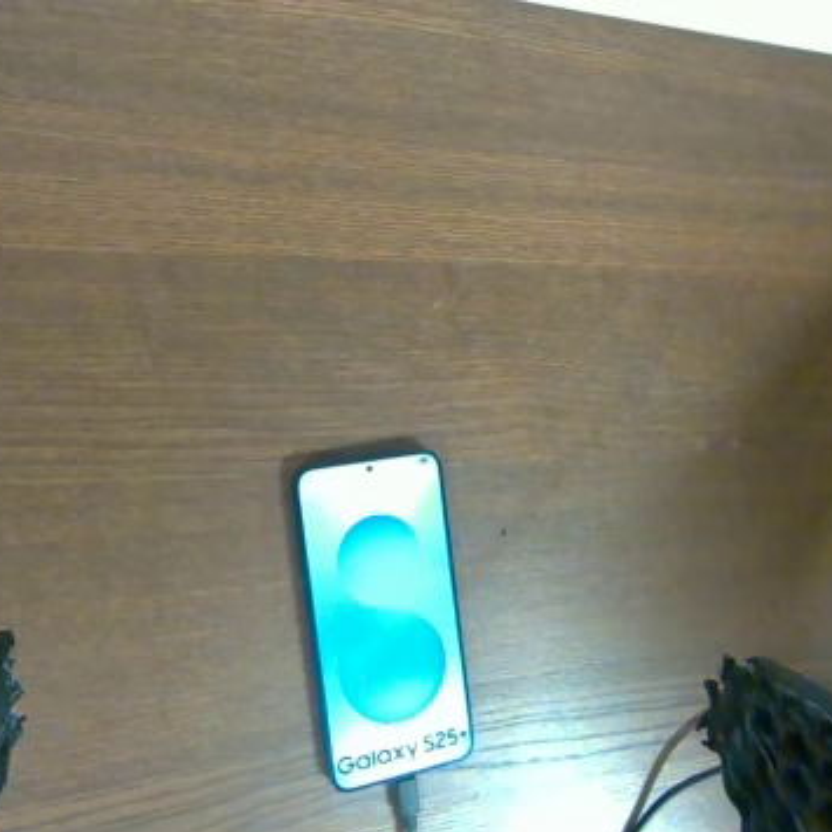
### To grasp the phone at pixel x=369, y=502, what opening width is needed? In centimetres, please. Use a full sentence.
The breadth of the phone at pixel x=369, y=502 is about 7.3 cm.

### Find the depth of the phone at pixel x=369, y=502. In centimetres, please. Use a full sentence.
The estimated depth of the phone at pixel x=369, y=502 from the camera is 37.1 cm.

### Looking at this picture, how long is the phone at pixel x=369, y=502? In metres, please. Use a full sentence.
The actual length of the phone at pixel x=369, y=502 is close to 0.156 m.

